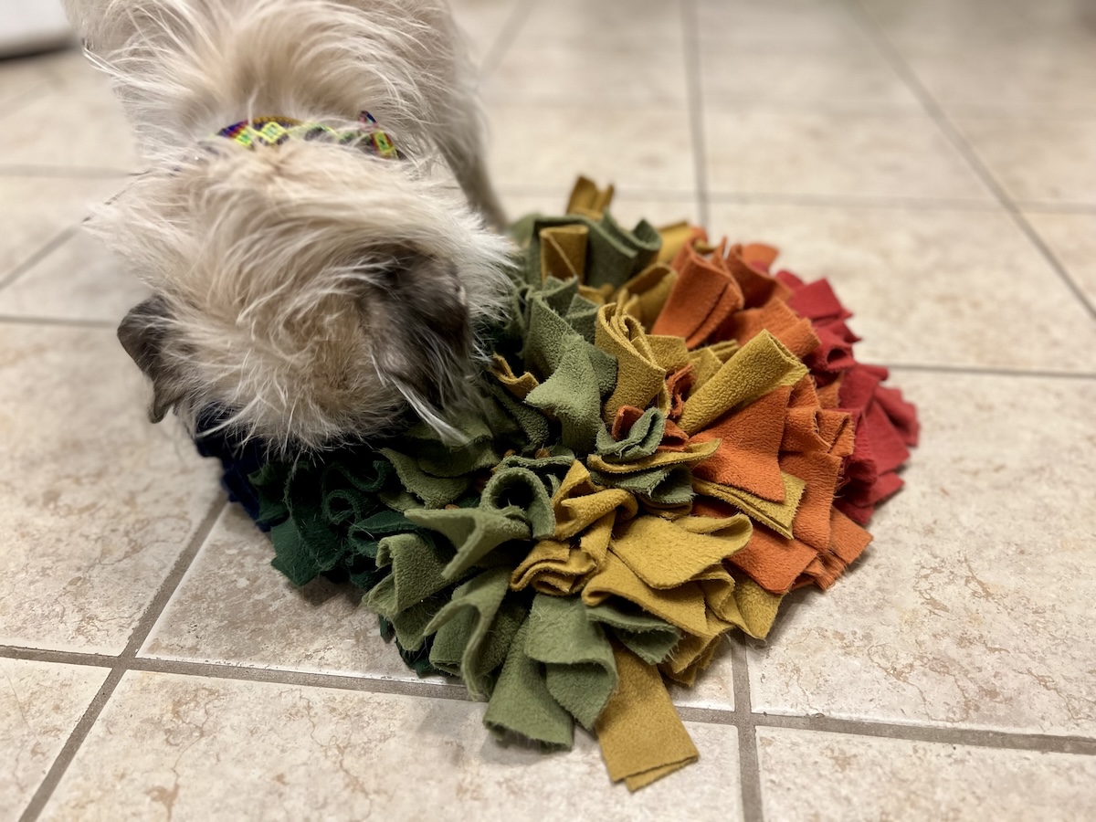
The picture puts the colorful woven collar at (309, 131) at a depth of 58.7cm.
The estimated depth of the snuffle mat at (604, 486) from the camera is 62.0cm.
Going straight from the colorful woven collar at (309, 131) to the snuffle mat at (604, 486) covers 25.6cm.
As the crow flies, the spot at (774, 535) to the spot at (4, 550) is 47.0cm.
Measured from the camera, the spot at (4, 550) is 66.9cm away.
From where the picture was taken, the spot at (1088, 537) is about 65.7cm away.
The spot at (774, 535) lies at roughly 61.7cm from the camera.
